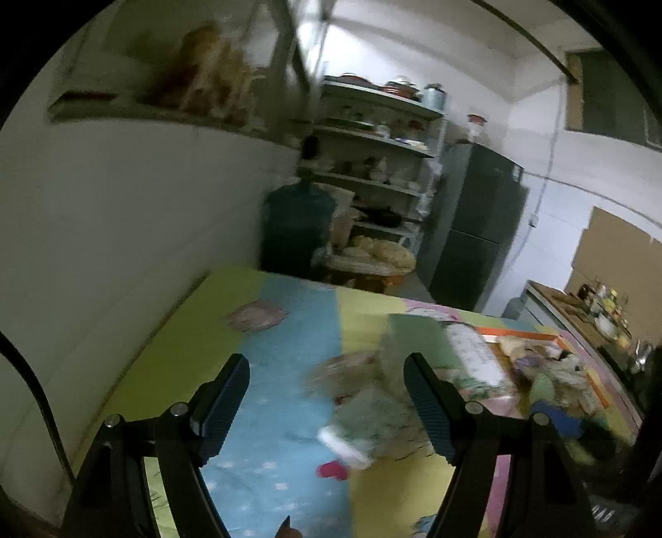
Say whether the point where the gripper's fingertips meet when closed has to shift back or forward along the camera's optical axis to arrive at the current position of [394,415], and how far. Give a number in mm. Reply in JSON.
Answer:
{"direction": "forward", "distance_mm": 77}

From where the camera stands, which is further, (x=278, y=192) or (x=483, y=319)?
(x=278, y=192)

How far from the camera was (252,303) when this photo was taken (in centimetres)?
37.9

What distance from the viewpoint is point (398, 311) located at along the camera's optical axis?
0.43m

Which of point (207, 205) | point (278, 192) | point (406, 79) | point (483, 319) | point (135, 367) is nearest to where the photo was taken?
point (135, 367)

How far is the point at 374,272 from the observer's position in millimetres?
1038

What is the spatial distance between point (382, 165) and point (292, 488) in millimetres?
1998

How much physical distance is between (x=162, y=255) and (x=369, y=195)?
2024 mm

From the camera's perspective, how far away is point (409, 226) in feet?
6.67

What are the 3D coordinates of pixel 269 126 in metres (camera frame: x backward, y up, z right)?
(-0.998, 0.770, -0.276)

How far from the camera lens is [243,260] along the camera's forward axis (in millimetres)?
738

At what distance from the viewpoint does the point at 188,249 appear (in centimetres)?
36.6

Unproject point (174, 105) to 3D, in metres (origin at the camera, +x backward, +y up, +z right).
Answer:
(-0.224, 0.245, -0.205)

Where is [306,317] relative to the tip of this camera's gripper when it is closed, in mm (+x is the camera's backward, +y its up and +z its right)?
(-241, -7, -32)

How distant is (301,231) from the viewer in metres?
0.96

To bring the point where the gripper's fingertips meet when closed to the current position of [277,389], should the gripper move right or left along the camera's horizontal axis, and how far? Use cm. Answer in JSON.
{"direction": "left", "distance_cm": 5.4}

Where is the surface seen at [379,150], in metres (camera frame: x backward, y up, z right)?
(-1.888, 1.171, 0.431)

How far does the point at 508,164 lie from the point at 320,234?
1.67 m

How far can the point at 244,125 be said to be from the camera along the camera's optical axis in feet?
1.53

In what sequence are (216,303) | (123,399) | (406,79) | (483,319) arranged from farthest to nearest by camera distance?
1. (406,79)
2. (483,319)
3. (216,303)
4. (123,399)

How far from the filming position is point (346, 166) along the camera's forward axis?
1.87 meters

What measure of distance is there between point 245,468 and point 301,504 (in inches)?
2.18

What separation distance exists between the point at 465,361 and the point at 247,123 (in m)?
0.62

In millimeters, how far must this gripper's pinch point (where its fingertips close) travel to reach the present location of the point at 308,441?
128

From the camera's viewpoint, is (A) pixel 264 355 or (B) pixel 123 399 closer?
(B) pixel 123 399

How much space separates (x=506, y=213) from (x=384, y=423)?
2.21 meters

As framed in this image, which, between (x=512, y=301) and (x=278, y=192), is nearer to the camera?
(x=278, y=192)
